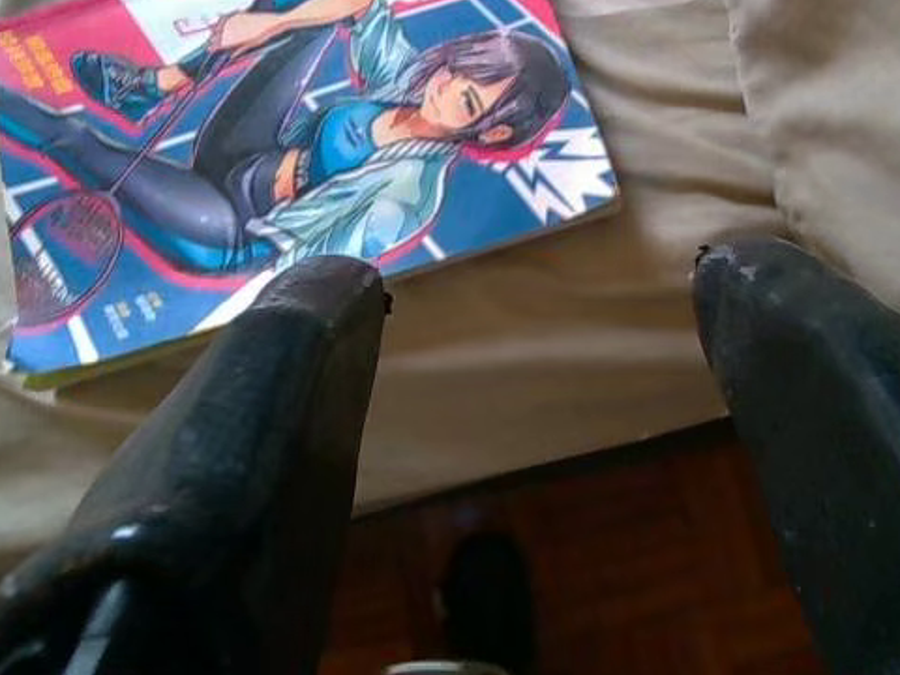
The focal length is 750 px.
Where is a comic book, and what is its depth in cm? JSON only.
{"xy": [297, 107], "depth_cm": 25.9}
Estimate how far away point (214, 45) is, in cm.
26.9
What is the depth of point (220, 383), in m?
0.063
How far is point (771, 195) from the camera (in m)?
0.241
